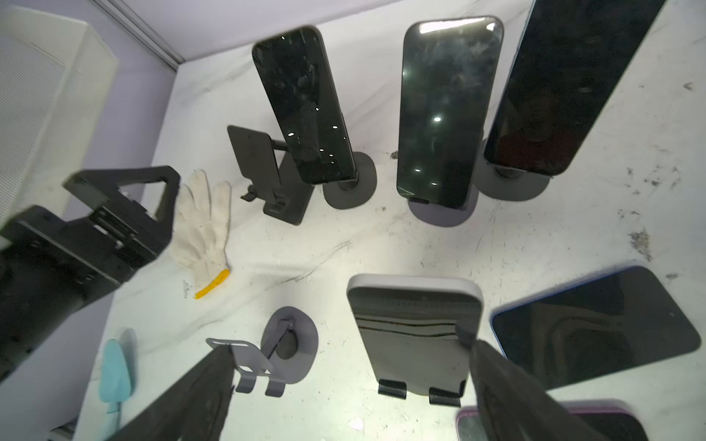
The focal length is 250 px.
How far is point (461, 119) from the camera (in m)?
0.208
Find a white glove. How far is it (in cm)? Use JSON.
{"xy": [202, 225], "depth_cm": 41.5}
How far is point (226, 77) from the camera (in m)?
0.513
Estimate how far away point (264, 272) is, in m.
0.367
